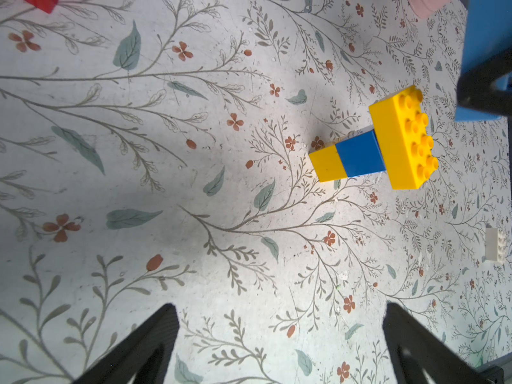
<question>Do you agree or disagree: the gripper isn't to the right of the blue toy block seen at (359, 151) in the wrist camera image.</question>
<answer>Agree.</answer>
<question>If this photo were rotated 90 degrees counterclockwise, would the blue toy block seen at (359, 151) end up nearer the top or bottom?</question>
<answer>Top.</answer>
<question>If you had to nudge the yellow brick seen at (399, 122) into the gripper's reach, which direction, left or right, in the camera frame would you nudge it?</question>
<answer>Left.</answer>
